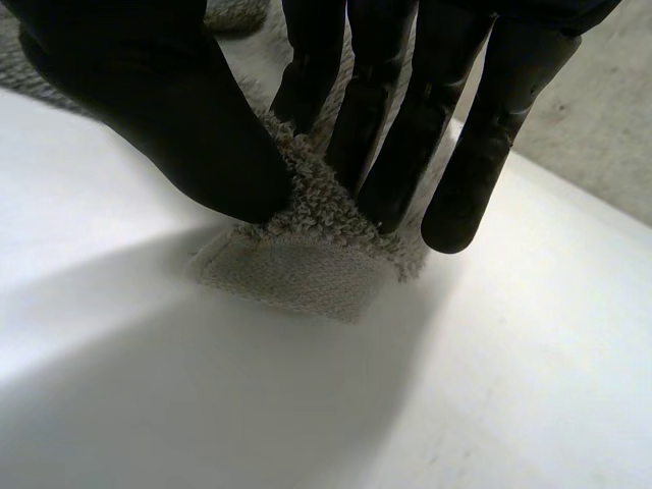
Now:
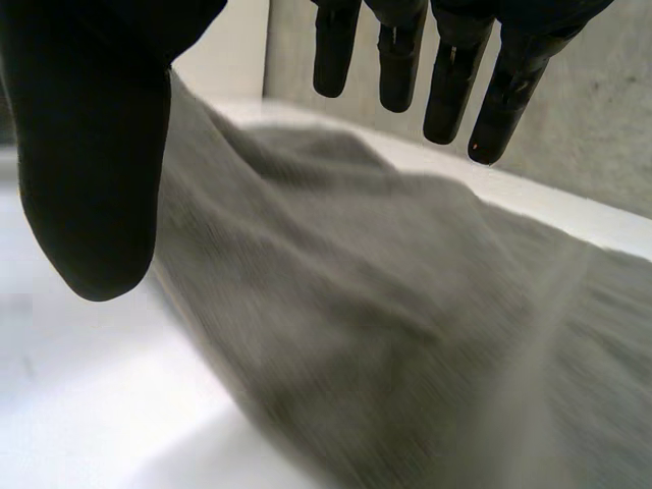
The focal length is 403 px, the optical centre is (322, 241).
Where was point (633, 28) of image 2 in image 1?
out of view
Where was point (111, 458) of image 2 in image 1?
out of view
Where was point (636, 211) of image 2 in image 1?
[526, 156]
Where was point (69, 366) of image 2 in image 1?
out of view
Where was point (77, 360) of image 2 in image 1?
out of view
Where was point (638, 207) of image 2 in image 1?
[529, 152]
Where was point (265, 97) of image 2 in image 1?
out of view
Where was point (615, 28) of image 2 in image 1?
out of view
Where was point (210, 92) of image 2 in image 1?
out of view
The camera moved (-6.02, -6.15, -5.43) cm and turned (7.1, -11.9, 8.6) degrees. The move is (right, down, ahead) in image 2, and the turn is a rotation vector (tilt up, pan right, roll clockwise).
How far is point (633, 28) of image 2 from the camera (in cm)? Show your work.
Same point in image 1: out of view, so can't triangulate
Estimated depth ≈ 51.5 cm
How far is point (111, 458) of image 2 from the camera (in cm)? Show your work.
Same point in image 1: out of view, so can't triangulate
Estimated depth ≈ 17.8 cm
